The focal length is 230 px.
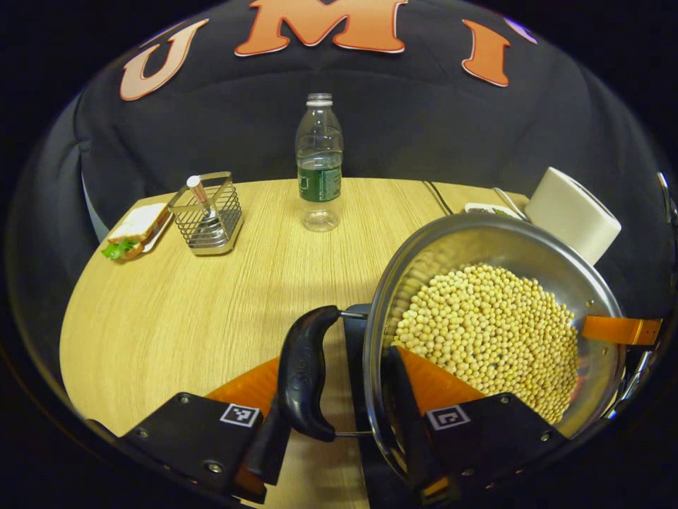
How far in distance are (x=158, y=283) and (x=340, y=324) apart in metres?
0.244

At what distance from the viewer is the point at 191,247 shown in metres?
0.250

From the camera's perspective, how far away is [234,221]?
0.281 meters

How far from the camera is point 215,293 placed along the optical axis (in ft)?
0.743

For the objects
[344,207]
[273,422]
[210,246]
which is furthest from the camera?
[344,207]

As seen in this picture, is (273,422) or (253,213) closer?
(273,422)

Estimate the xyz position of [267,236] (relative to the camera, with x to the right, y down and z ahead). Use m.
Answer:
(-0.100, -0.029, 0.302)

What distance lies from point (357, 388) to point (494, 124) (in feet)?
1.945

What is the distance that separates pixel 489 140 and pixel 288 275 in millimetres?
530

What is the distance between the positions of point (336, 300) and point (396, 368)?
12.7cm

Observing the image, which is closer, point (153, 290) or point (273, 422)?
point (273, 422)

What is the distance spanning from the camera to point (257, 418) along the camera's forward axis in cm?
6.0

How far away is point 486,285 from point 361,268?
0.143 metres

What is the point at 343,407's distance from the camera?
147 mm

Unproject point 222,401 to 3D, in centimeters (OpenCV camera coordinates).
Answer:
(-5.4, 7.5, 7.2)

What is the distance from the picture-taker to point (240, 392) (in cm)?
8.2

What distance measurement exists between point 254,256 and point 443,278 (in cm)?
22.1

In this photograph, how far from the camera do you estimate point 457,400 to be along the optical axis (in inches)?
2.74

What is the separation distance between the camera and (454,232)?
169 millimetres

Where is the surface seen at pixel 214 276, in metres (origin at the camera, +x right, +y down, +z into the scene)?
(-0.152, 0.030, 0.244)

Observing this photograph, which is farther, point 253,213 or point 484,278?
point 253,213

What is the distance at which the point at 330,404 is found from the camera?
0.149m

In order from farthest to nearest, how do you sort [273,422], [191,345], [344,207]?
[344,207]
[191,345]
[273,422]
